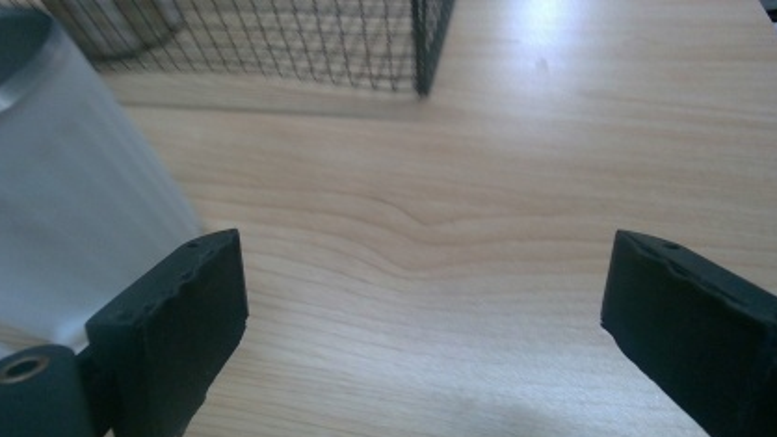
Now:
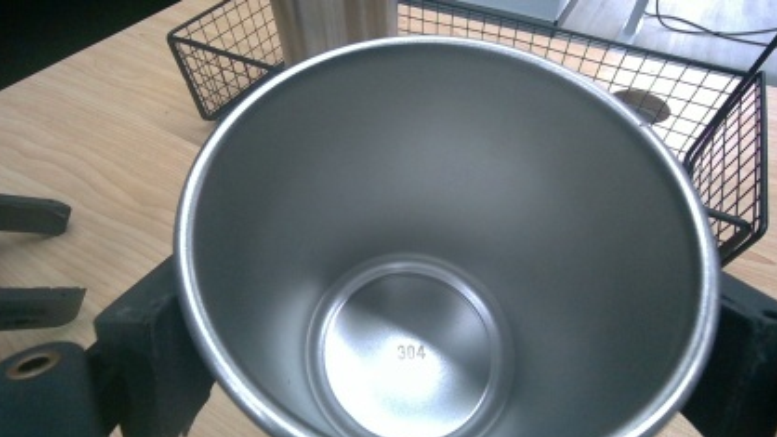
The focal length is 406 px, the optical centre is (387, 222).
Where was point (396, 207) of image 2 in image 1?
out of view
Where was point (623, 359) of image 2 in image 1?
out of view
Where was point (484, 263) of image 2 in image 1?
out of view
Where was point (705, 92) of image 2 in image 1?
out of view
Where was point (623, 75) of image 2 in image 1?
out of view
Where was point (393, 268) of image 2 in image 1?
out of view
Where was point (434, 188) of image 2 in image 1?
out of view
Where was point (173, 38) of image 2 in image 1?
out of view
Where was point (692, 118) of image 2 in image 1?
out of view
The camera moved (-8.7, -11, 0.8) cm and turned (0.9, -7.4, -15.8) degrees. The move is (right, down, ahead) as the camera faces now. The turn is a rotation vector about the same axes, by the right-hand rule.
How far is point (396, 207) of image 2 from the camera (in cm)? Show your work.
In image 1: out of view, so can't triangulate
Estimated depth ~ 10.8 cm
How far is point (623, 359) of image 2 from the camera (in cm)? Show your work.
In image 1: out of view, so can't triangulate
Estimated depth ~ 7.3 cm
